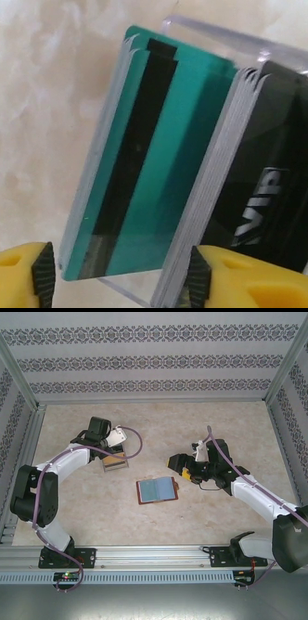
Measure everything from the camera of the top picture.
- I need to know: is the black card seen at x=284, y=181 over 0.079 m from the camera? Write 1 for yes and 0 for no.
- 1
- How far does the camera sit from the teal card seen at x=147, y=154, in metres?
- roughly 0.128 m
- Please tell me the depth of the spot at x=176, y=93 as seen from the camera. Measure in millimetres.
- roughly 123 mm
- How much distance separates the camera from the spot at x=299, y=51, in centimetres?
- roughly 16.1 cm
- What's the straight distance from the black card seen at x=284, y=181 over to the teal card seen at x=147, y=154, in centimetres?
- roughly 4.7 cm
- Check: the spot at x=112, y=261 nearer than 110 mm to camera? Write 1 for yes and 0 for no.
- 0
